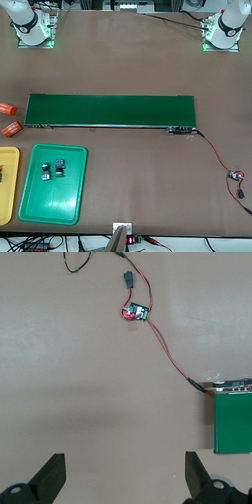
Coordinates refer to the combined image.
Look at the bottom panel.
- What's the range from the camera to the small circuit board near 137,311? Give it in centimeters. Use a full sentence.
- Seen from the camera, the small circuit board near 137,311 lies at a depth of 51.4 cm.
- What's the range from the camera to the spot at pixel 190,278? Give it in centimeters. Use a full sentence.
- Seen from the camera, the spot at pixel 190,278 lies at a depth of 50.1 cm.
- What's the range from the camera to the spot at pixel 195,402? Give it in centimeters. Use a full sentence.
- Seen from the camera, the spot at pixel 195,402 lies at a depth of 53.8 cm.
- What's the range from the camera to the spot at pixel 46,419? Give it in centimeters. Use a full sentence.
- Seen from the camera, the spot at pixel 46,419 lies at a depth of 58.9 cm.
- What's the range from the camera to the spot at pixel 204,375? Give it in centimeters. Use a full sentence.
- Seen from the camera, the spot at pixel 204,375 lies at a depth of 52.6 cm.
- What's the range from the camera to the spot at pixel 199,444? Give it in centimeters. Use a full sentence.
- Seen from the camera, the spot at pixel 199,444 lies at a depth of 55.1 cm.
